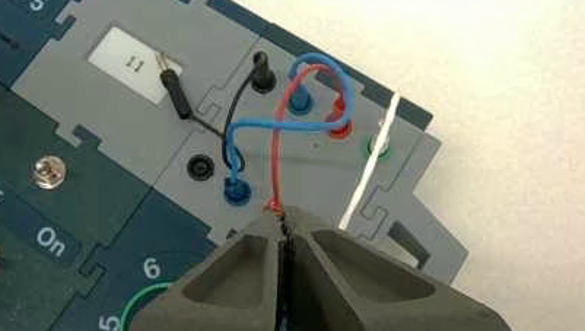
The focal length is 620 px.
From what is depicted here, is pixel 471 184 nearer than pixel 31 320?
No

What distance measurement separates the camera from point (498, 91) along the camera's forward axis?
41.1cm

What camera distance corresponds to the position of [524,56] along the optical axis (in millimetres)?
417

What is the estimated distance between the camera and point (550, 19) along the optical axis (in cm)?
42.3

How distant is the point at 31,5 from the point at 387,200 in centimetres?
22.3

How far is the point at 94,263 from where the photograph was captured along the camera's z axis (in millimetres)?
301

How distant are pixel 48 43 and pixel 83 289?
0.447 ft

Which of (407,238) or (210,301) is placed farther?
(407,238)

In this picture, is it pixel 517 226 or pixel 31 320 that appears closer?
pixel 31 320

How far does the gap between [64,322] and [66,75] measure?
0.129 m

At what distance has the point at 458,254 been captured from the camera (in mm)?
343

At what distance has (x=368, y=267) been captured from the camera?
0.105 m

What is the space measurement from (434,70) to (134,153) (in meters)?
0.208

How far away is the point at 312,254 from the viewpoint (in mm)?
110

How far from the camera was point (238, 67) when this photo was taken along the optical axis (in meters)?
0.326

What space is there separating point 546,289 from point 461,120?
0.368 ft

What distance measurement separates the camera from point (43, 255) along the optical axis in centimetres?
30.2

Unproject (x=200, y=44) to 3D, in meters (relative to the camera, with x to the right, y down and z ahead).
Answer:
(-0.050, -0.066, 0.330)

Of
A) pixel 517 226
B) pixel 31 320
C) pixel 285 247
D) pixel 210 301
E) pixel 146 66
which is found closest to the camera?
pixel 210 301

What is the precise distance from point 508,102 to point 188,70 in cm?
21.0

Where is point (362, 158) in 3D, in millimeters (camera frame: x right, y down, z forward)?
(34, -4, 314)

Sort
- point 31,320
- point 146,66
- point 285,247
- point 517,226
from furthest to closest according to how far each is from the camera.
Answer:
1. point 517,226
2. point 146,66
3. point 31,320
4. point 285,247

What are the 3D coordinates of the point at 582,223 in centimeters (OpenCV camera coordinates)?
(17.3, 3.4, 39.0)
